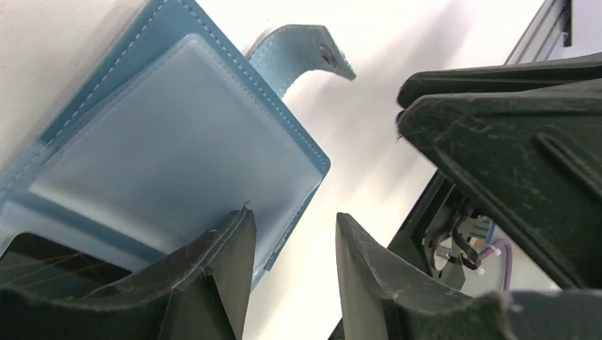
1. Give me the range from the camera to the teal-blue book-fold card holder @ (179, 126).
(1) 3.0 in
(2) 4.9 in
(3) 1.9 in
2
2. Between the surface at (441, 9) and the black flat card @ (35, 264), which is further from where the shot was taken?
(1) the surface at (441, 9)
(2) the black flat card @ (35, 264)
1
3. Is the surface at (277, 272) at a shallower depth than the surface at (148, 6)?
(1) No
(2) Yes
1
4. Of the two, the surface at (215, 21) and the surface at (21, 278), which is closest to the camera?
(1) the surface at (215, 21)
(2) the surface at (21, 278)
2
